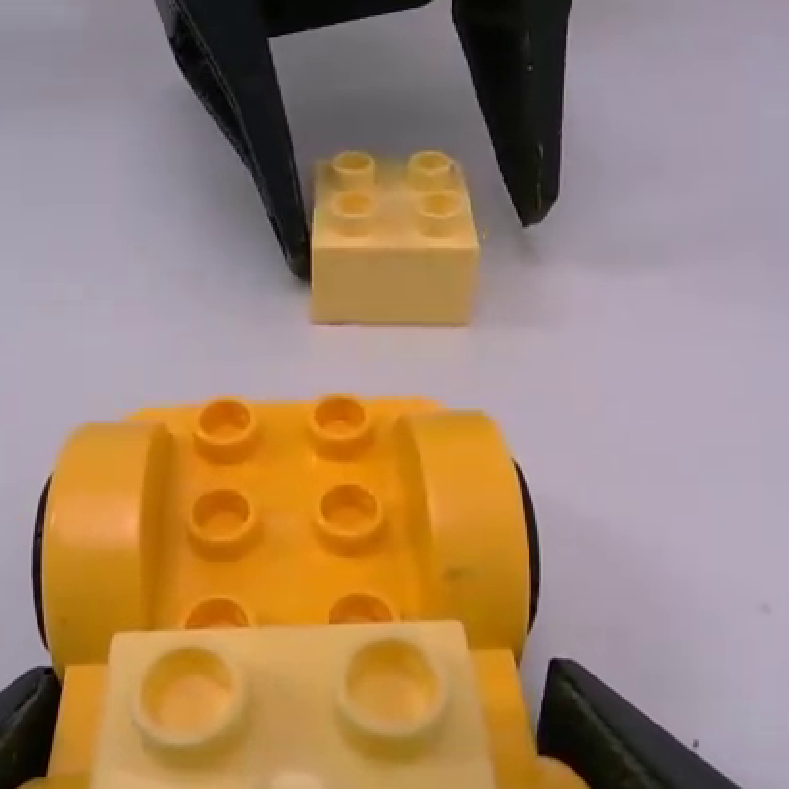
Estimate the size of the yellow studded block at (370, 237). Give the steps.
True size ≈ 3.1 cm
Edges: (312, 237), (476, 237)
Size in pixels = 476 - 312 = 164 px
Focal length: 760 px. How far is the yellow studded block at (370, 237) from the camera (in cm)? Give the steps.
Distance from the camera = focal length · true size / size in pixels = 760 · 3.1 / 164 = 14.4 cm
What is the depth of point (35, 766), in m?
0.074
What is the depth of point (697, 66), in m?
0.232
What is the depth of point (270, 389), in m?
0.143
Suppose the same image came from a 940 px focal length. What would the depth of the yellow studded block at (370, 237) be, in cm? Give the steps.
Distance from the camera = focal length · true size / size in pixels = 940 · 3.1 / 164 = 17.8 cm
